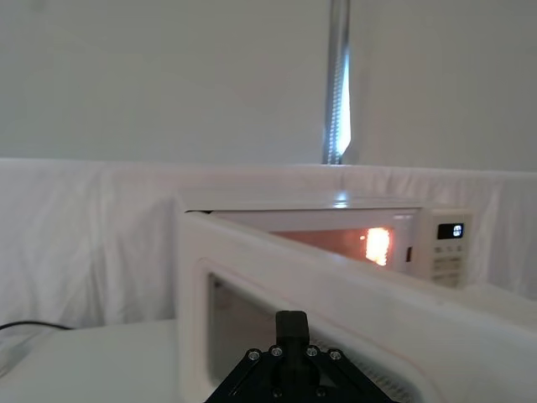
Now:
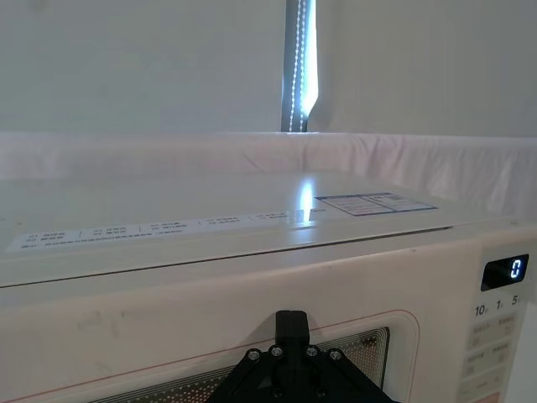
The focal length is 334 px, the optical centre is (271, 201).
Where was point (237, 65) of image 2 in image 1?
[291, 119]
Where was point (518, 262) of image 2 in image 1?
[458, 227]
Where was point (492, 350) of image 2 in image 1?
[448, 275]
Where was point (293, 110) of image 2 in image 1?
[331, 150]
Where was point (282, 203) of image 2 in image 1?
[334, 199]
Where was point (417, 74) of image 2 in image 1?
[425, 123]
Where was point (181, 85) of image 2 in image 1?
[253, 132]
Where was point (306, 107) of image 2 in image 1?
[341, 148]
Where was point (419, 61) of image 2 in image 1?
[426, 114]
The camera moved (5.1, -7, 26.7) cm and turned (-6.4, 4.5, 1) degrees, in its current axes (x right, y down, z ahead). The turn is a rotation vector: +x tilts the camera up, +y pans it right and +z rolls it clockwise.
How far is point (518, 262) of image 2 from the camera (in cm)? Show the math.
Same point in image 1: (458, 227)
Lens distortion: small
Corrected for the turn = (458, 227) rotated by (6.4, -4.5, -1) degrees = (425, 186)
Disparity in x = 425 − 518 = -93 px
Pixels from centre = 425 − 271 = 154 px
Depth = (focal length × move right − pixels from centre × move ahead) / disparity = (334 × 5.1 − 154 × 26.7) / (-93) = (1703.4 − 4111.8) / (-93) = -2408.4 / (-93) = 25.9 cm
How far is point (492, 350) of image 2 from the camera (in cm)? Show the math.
Same point in image 1: (448, 275)
Lens distortion: small
Corrected for the turn = (448, 275) rotated by (6.4, -4.5, -1) degrees = (414, 232)
Disparity in y = 232 − 350 = -118 px
Pixels from centre = 232 − 201 = 31 px
Depth = (focal length × move down − pixels from centre × move ahead) / disparity = (334 × (-7) − 31 × 26.7) / (-118) = (-2338 − 827.7) / (-118) = -3165.7 / (-118) = 26.8 cm
